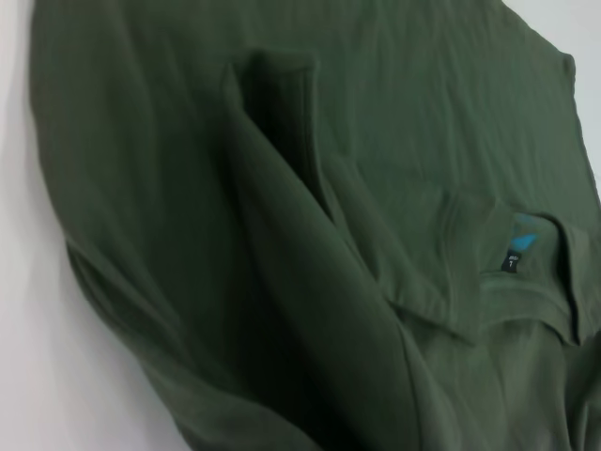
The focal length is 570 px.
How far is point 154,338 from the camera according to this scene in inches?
6.63

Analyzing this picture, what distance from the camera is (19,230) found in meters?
0.172

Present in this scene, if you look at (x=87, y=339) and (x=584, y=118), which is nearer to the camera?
(x=87, y=339)

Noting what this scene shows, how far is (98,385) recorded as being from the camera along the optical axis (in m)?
0.176

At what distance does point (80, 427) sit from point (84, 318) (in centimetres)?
3.2

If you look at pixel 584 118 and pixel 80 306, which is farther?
pixel 584 118

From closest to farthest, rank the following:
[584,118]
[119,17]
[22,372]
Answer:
1. [22,372]
2. [119,17]
3. [584,118]

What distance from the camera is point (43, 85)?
18.5 centimetres

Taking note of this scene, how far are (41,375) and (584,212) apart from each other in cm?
45.4

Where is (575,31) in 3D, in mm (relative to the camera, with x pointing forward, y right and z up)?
(640, 311, 219)

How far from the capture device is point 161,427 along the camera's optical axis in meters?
0.185

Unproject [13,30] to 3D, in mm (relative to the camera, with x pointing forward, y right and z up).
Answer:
(187, -91, 64)

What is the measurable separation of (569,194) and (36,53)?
0.420m

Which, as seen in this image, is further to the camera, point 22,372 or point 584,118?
point 584,118

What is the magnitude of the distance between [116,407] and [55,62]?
0.367 feet

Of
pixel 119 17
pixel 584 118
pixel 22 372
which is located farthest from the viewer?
pixel 584 118

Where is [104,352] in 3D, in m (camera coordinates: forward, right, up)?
(0.180, -0.059, -0.039)

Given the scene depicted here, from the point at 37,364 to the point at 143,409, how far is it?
3.6 centimetres

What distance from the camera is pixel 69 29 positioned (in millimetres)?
193

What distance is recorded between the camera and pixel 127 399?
7.10 inches

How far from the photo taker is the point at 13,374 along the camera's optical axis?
0.526 feet

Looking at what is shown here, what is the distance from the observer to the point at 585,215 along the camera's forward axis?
48.7cm
